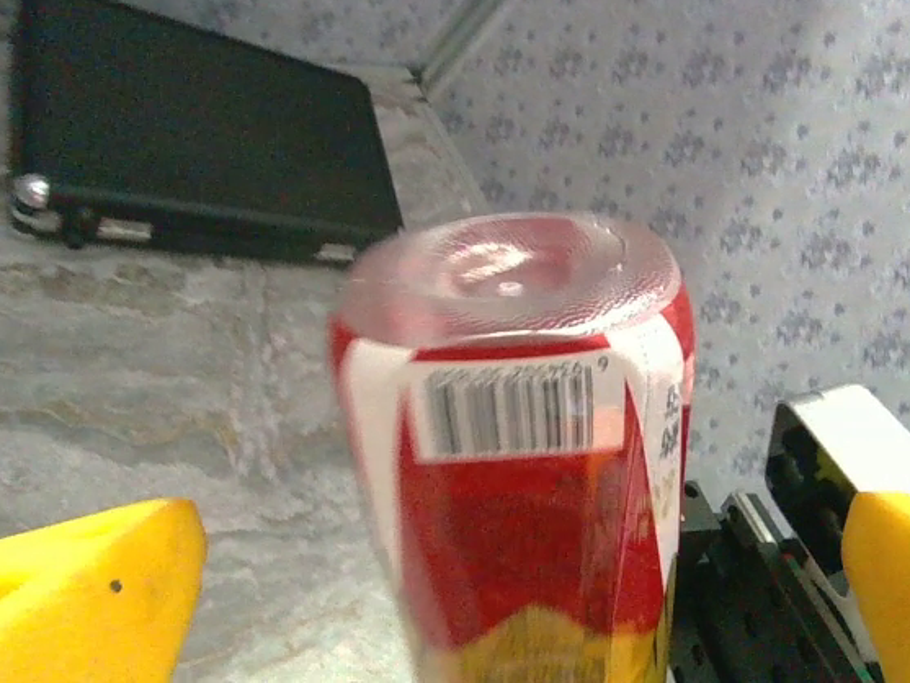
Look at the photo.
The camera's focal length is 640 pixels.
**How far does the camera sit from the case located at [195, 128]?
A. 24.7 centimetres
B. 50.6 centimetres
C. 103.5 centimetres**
B

